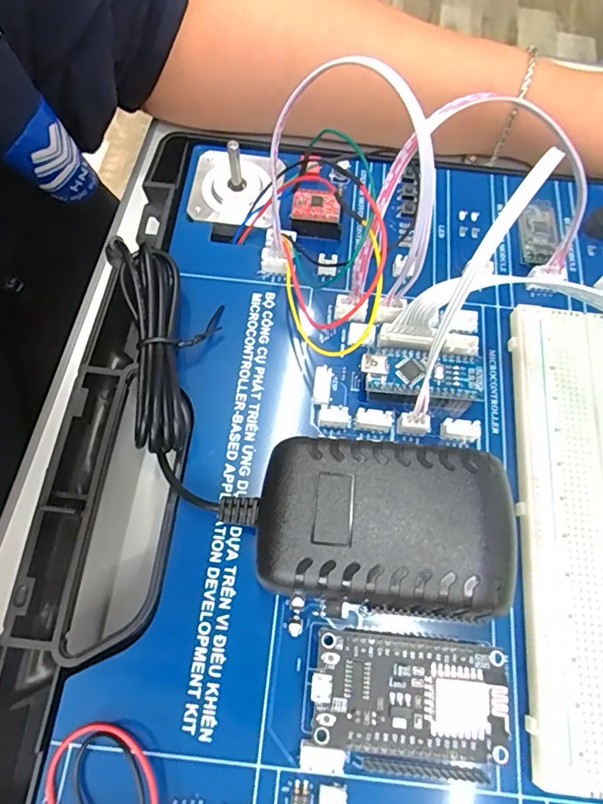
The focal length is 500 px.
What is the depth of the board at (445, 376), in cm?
19.1
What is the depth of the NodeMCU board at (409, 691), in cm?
15.5
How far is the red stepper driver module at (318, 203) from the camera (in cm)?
22.1
